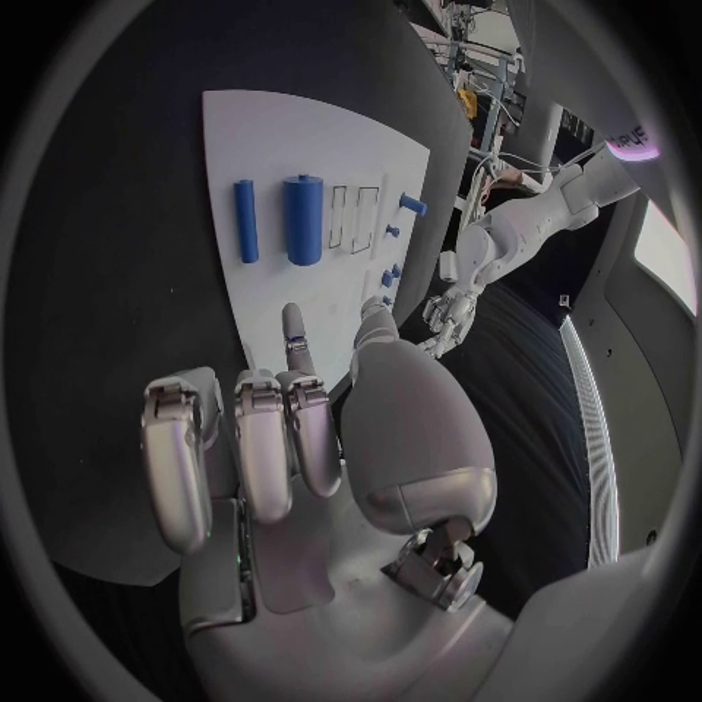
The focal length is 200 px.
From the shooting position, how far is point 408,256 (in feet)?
1.47

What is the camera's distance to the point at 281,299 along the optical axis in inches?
7.87

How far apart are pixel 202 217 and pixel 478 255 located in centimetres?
44.2

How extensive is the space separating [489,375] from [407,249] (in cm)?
109.7

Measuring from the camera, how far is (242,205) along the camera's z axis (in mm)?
109

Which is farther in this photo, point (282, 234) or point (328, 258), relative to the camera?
point (328, 258)

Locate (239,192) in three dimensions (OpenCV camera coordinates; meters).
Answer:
(-0.071, -0.085, 0.104)

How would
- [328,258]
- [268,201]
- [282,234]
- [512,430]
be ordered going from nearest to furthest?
[268,201], [282,234], [328,258], [512,430]

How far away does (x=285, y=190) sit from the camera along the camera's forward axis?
0.431 feet

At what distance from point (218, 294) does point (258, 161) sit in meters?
0.09

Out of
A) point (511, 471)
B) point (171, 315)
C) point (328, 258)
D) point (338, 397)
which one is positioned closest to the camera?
point (171, 315)

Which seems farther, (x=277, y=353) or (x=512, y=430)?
(x=512, y=430)

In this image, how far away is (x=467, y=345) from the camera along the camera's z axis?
122.3cm

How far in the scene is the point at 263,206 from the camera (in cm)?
13.6

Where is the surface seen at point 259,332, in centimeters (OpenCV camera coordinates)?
(-9.1, -1.5, 19.6)

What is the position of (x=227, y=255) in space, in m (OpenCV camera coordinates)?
(-0.093, -0.060, 0.131)

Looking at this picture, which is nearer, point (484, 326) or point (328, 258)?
point (328, 258)

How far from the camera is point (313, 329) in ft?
0.90

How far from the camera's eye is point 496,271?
328 millimetres

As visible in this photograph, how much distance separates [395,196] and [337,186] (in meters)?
0.15

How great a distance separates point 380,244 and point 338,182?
0.14 m

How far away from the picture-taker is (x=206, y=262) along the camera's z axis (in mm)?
122

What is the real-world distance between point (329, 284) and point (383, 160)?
15.7 centimetres
